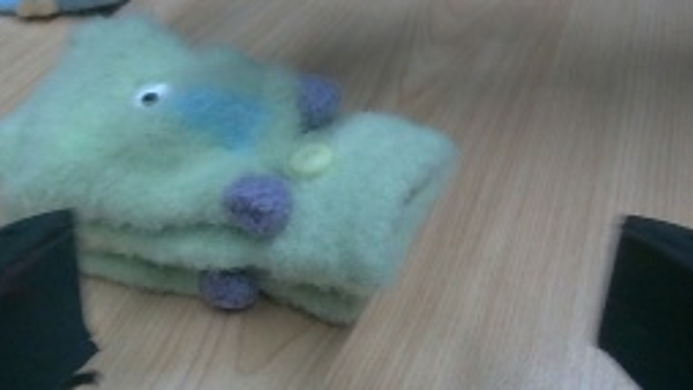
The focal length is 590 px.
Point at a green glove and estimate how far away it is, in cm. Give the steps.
Pixel: (211, 167)
Edges: (15, 110), (406, 247)
Apparent size = sqrt((406 - 15)**2 + (247 - 110)**2) = 414 px
Real size ~ 10.8 cm
Depth = focal length * real size / apparent size = 590 * 10.8 / 414 = 15.4 cm
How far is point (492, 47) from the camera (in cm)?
25.5
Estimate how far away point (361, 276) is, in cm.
13.7
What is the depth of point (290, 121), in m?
0.156
